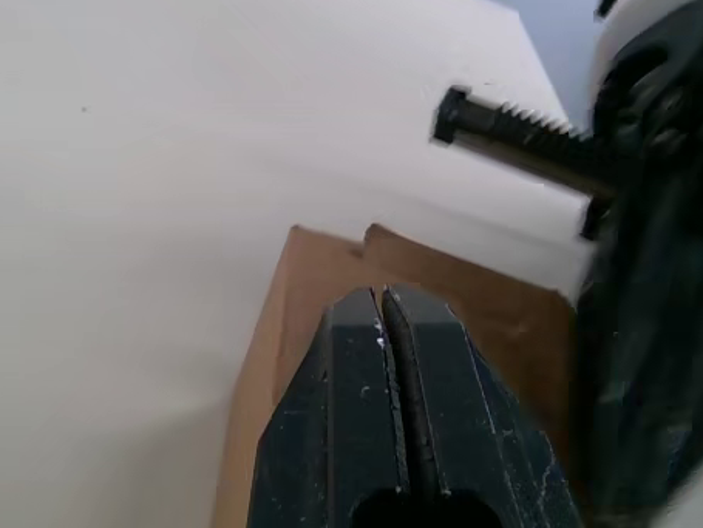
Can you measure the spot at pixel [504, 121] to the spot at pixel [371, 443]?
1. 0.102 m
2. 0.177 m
1. 0.102 m
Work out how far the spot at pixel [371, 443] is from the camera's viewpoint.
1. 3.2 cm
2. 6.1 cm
2. 6.1 cm
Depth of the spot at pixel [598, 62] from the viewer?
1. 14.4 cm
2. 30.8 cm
1. 14.4 cm
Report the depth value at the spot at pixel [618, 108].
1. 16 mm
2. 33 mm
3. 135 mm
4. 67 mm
3. 135 mm
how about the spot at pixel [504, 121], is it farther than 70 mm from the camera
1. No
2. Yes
2. Yes
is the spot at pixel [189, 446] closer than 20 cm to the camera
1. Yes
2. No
1. Yes
